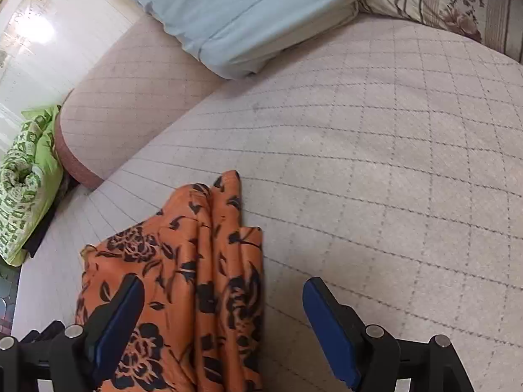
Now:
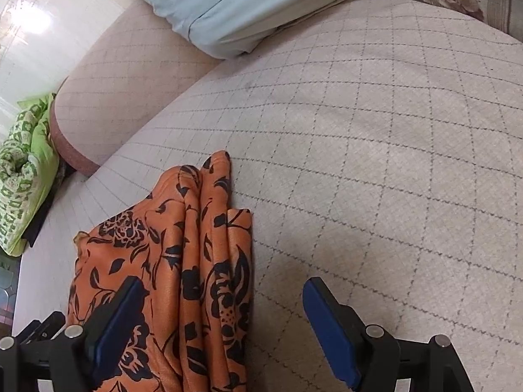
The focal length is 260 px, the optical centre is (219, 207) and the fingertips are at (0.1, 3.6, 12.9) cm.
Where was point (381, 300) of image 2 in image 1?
[385, 310]
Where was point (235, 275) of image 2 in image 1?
[248, 289]
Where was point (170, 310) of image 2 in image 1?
[186, 323]
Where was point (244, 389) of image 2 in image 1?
out of view
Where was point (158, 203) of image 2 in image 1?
[169, 220]
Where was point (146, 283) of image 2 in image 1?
[160, 296]
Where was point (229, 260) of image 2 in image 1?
[242, 275]
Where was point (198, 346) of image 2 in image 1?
[214, 356]
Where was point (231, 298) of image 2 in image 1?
[245, 311]
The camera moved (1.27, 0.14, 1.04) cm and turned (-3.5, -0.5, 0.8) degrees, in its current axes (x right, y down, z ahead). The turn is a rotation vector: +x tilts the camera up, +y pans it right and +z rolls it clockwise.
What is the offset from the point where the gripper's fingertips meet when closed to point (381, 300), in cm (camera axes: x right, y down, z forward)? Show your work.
Match in image 1: (385, 310)
Lens distortion: too large to triangulate
Depth by eye ~ 12.0 cm
Right of the camera ~ 9.3 cm
Down from the camera ~ 5.3 cm
From the fingertips = (right, down, depth) - fingertips = (9.3, 5.3, 12.0) - (0.1, 3.6, 12.9) = (9.2, 1.7, -0.9) cm
Would the fingertips close on that exact spot? no
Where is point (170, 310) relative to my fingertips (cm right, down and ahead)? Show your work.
Match in image 1: (186, 323)
Lens distortion: small
Without the rotation = (186, 323) rotated by (3.5, 0.5, -0.8) degrees = (191, 305)
Parallax in x = 191 - 170 = 21 px
Pixels from centre = 191 - 219 = -28 px
Depth = (focal length * move right - pixels from centre * move ahead) / parallax = (260 * 1.27 - (-28) * 1.04) / 21 = (330.2 - (-29.12)) / 21 = 359.32 / 21 = 17.1 cm
Right of the camera ~ -3.4 cm
Down from the camera ~ 7.3 cm
From the fingertips = (right, down, depth) - fingertips = (-3.4, 7.3, 17.1) - (0.1, 3.6, 12.9) = (-3.5, 3.7, 4.2) cm
Would the fingertips close on that exact spot? no
